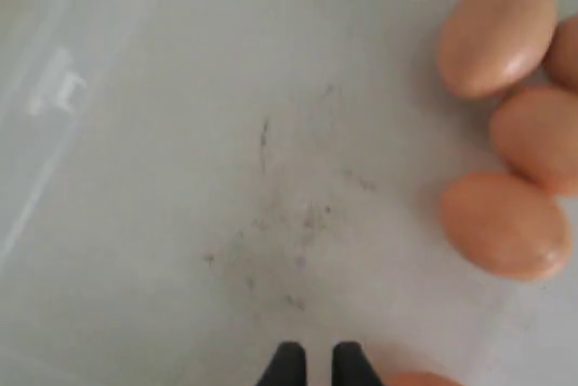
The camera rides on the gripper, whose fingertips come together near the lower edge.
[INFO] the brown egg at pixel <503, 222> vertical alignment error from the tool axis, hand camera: up: 0.3 centimeters
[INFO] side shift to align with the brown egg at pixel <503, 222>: right: 7.2 centimeters
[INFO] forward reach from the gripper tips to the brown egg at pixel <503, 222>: 9.9 centimeters
